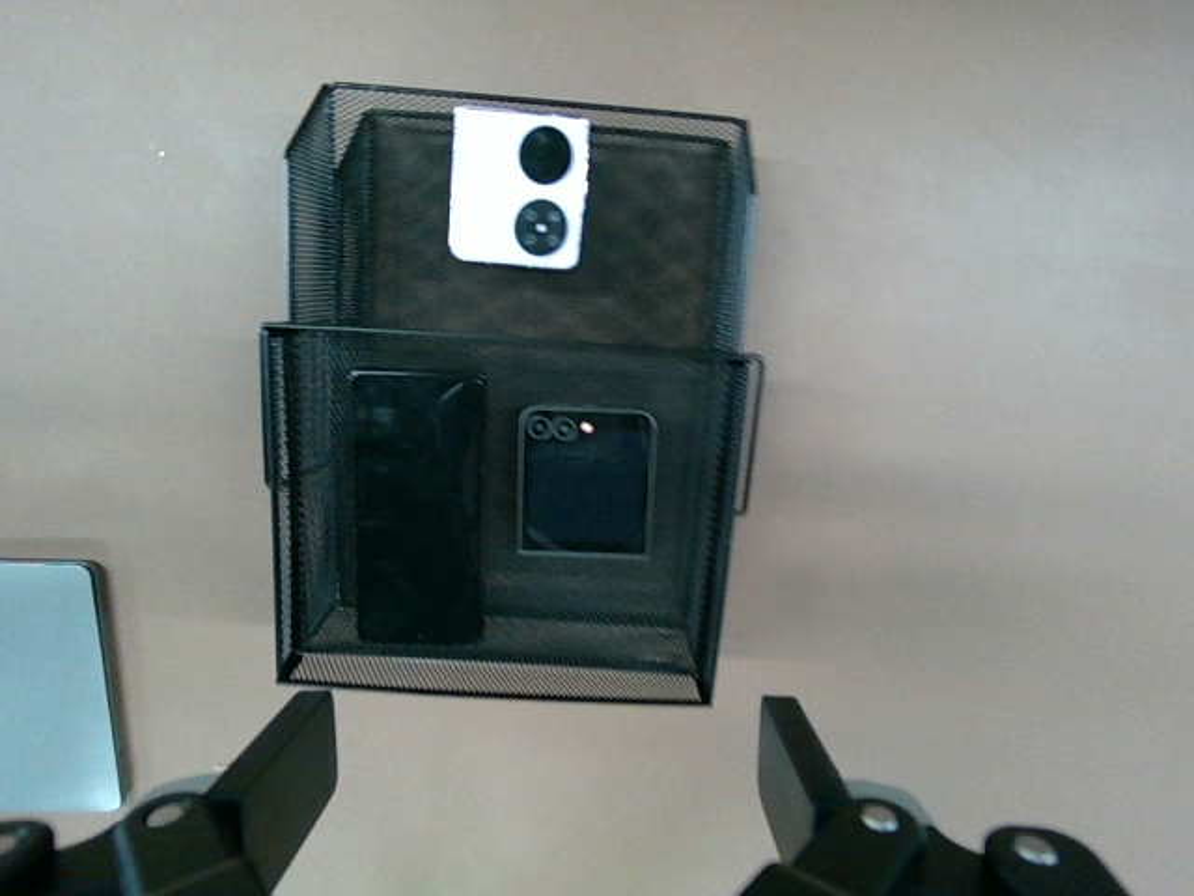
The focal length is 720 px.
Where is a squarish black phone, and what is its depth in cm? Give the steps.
Pixel: (586, 484)
Opposite edges: (585, 413), (585, 551)
Apparent span = 551 - 413 = 138 px
Real span ≈ 7.6 cm
Depth = focal length * real span / apparent span = 720 * 7.6 / 138 = 39.7 cm
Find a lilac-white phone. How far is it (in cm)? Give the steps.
Pixel: (521, 187)
Opposite edges: (511, 266), (524, 112)
Apparent span = sqrt((524 - 511)^2 + (266 - 112)^2) = 155 px
Real span ≈ 8.5 cm
Depth = focal length * real span / apparent span = 720 * 8.5 / 155 = 39.5 cm
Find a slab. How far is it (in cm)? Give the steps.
Pixel: (420, 503)
Opposite edges: (414, 643), (418, 372)
Apparent span = sqrt((418 - 414)^2 + (643 - 372)^2) = 271 px
Real span ≈ 15.4 cm
Depth = focal length * real span / apparent span = 720 * 15.4 / 271 = 40.9 cm
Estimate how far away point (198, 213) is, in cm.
48.9
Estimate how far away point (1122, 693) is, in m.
0.580
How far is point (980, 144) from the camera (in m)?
0.489
